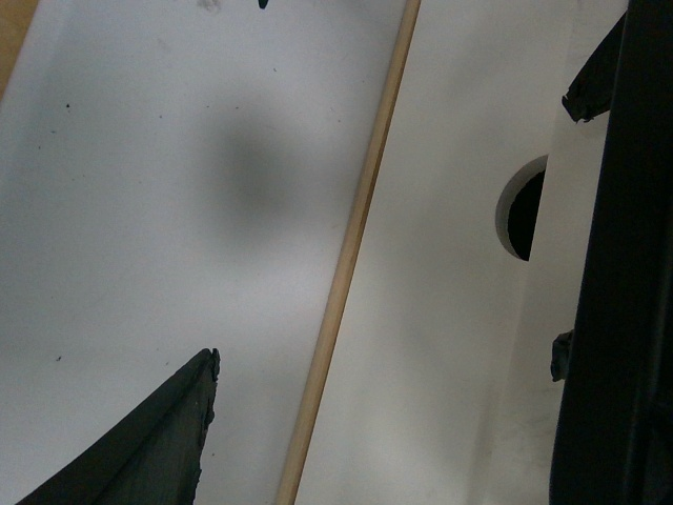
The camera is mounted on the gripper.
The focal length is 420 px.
Need to know how much deeper the point at [73, 287] is than the point at [592, 127]. [inches] Just the number.
1.8
Which one's further back, the point at [654, 71] or the point at [288, 287]?
point at [288, 287]
So how far away from us is the point at [221, 470] in this picture? [inches] Just the number.
8.0
Can you tell how far the point at [363, 351] is from the camera? [inches] Just the number.
8.3
Based on this photo, what's the distance between the point at [363, 351] and the point at [592, 127]? [inches] Just the number.
5.4
